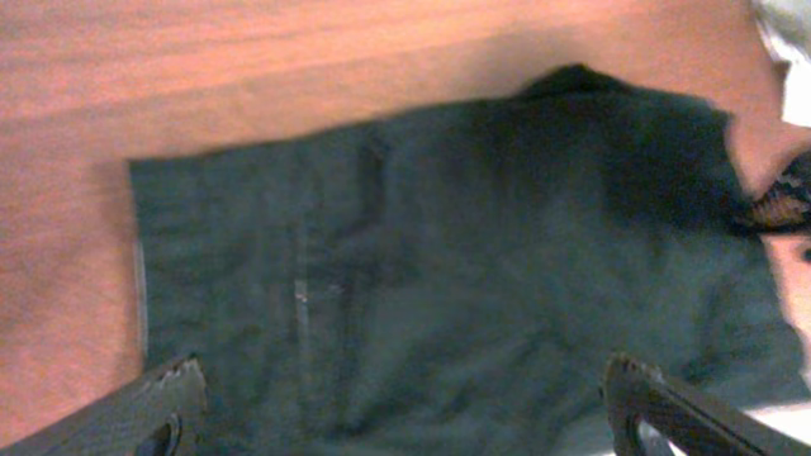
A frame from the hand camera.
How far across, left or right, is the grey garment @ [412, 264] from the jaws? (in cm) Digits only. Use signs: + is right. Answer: 0.4
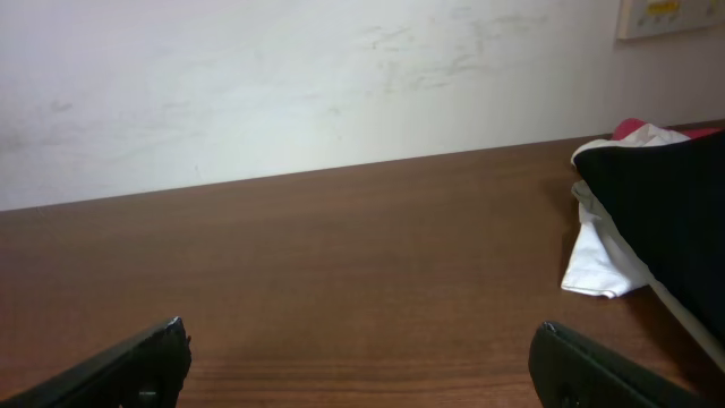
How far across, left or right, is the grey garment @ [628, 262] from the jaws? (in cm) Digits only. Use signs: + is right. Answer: 23.7
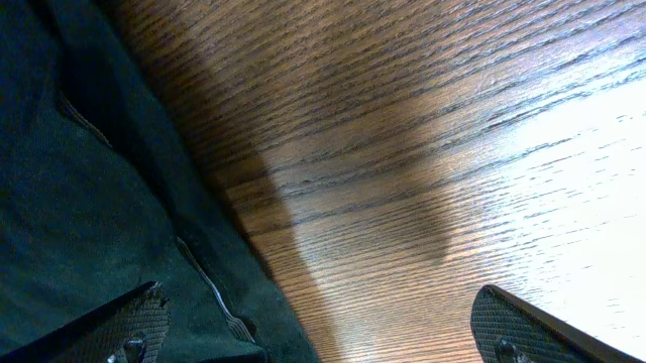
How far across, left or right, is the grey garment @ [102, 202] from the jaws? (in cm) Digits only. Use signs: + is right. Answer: -8.0
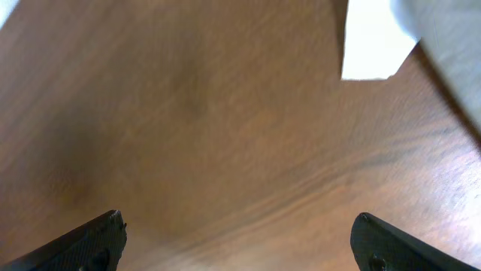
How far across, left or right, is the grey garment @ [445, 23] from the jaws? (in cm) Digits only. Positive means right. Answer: 15.3
